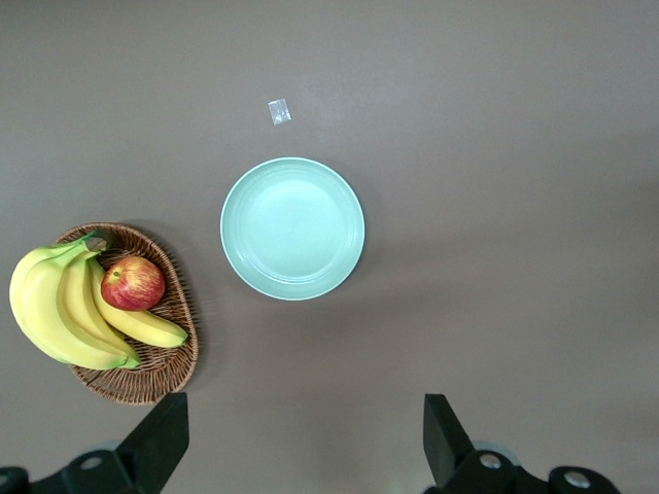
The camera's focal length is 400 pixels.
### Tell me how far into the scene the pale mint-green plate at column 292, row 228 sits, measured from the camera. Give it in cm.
around 56.4 cm

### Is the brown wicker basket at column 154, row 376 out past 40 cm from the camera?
yes

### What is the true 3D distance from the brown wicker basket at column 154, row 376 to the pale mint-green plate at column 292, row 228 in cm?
around 31.7 cm

